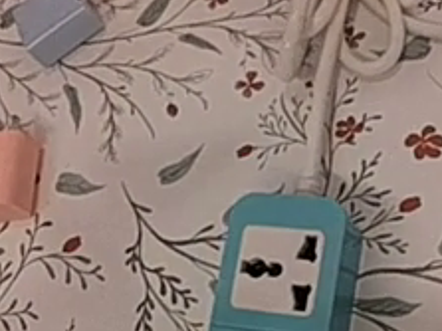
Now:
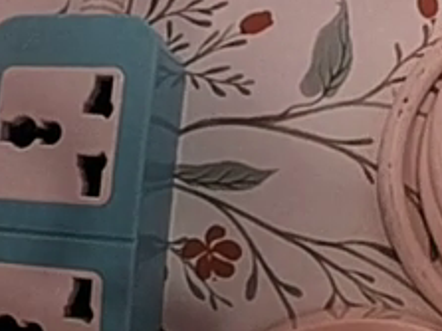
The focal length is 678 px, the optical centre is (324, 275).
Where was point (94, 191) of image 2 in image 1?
[301, 307]
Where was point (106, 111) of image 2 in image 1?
[311, 258]
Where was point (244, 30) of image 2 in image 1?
[402, 209]
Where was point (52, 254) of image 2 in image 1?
out of view
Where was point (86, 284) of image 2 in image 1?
out of view
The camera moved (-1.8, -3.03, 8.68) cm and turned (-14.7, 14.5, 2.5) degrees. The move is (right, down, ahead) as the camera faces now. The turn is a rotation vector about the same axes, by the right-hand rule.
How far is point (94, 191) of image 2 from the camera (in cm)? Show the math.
In image 1: (301, 307)
Lens distortion: too large to triangulate
Estimated depth ≈ 15.4 cm
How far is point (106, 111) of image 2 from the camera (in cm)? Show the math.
In image 1: (311, 258)
Lens distortion: too large to triangulate
Estimated depth ≈ 15.3 cm
